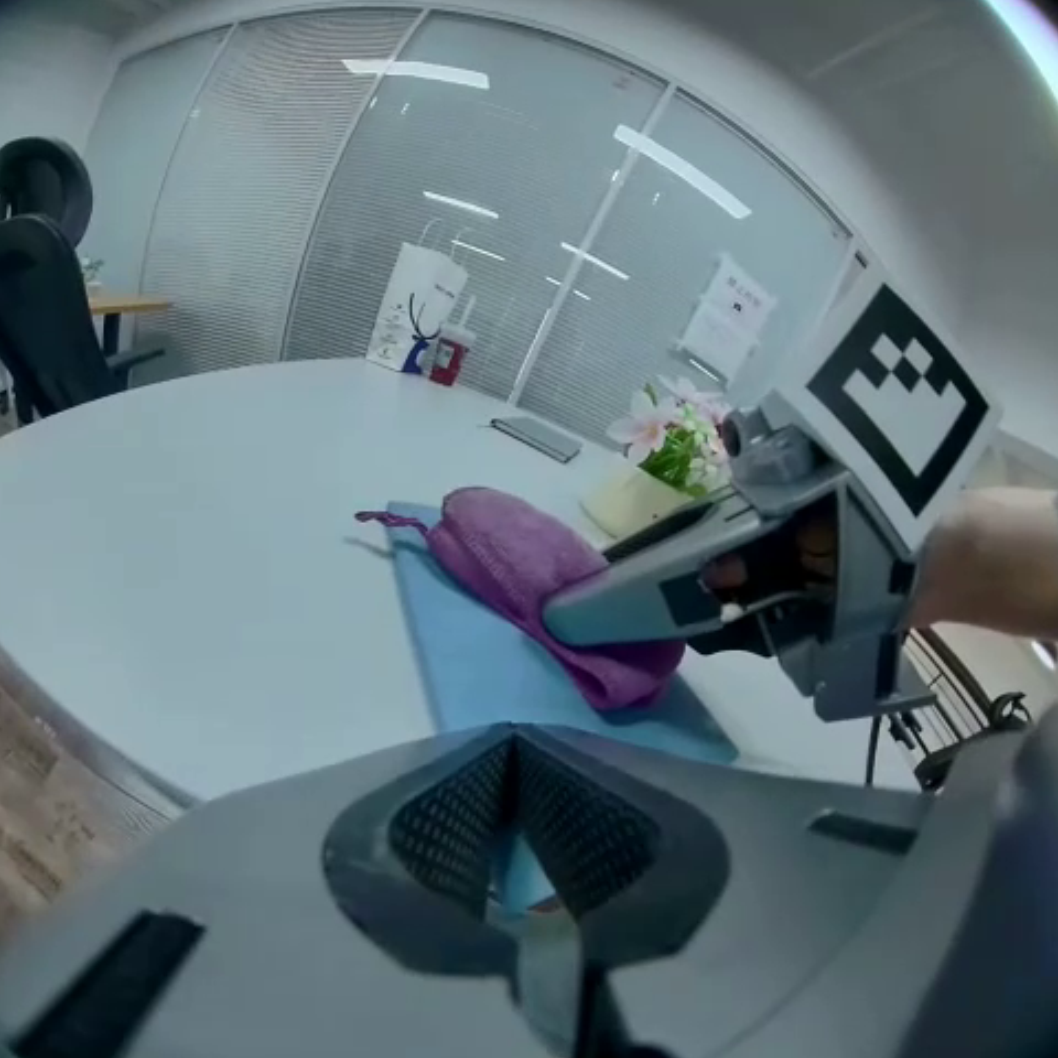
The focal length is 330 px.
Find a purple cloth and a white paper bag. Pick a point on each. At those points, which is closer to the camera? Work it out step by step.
Purple cloth: at (494, 543), depth ≈ 15.8 cm
White paper bag: at (426, 276), depth ≈ 59.2 cm
Depths: 15.8 < 59.2
Answer: purple cloth
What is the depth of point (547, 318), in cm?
117.6
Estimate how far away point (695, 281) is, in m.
1.031
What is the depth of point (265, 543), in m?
0.146
